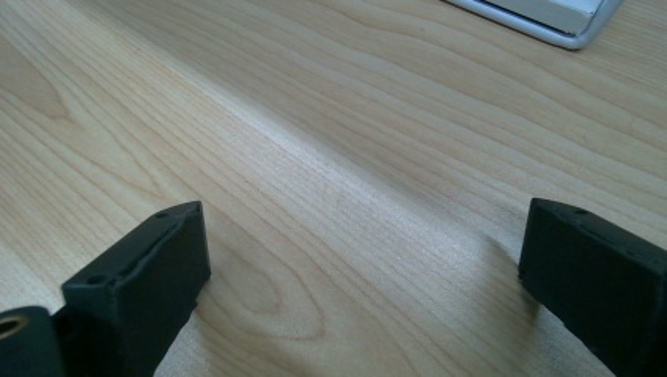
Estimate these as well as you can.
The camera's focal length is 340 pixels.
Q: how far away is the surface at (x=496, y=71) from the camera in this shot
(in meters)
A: 0.132 m.
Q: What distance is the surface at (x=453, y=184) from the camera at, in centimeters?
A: 11.0 cm.
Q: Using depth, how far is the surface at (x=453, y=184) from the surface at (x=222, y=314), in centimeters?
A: 7.9 cm.
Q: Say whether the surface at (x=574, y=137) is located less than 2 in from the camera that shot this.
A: No.
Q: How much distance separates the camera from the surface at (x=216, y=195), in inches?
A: 4.2 in.
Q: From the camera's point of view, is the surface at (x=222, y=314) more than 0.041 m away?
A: Yes.
